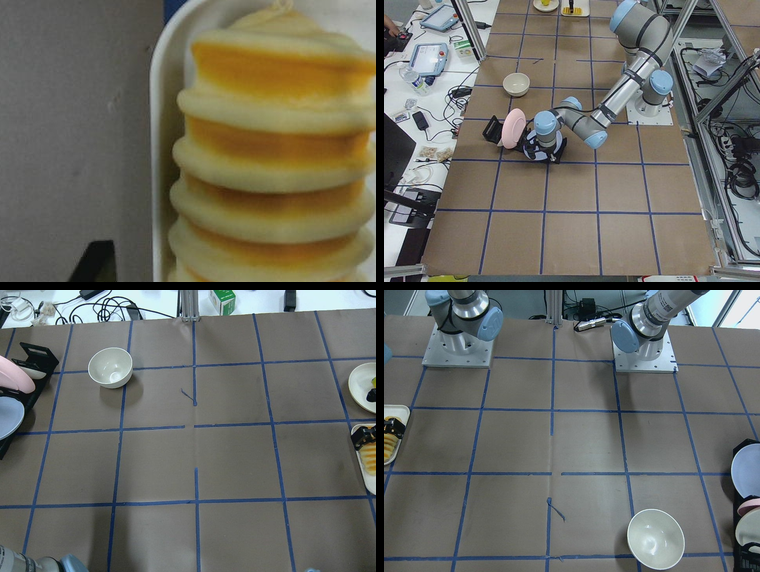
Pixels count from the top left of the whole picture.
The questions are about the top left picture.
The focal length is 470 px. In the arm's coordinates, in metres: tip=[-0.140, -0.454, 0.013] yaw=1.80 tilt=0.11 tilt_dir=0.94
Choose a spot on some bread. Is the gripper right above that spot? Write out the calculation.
Bread: pixel (278, 161)
Spot straight below the gripper: (253, 248)
Gap right in the picture ≈ 0.003 m
Gap up in the picture ≈ 0.040 m
Picture right, in the arm's axes = (cos(yaw), sin(yaw)) = (cos(1.80), sin(1.80)) = (-0.227, 0.974)
Picture up, in the arm's axes = (-sin(yaw), cos(yaw)) = (-0.974, -0.227)
Move = gap right × picture right + gap up × picture up = 0.003 × (-0.227, 0.974) + 0.040 × (-0.974, -0.227) = (-0.040, -0.006) m
Goal = tip + move = (-0.140, -0.454) + (-0.040, -0.006) = (-0.180, -0.460) m
Distance to move = √((-0.040)² + (-0.006)²) = 0.040 m
Lined up (within 0.02 m)? 0.040 ≥ 0.02, so no
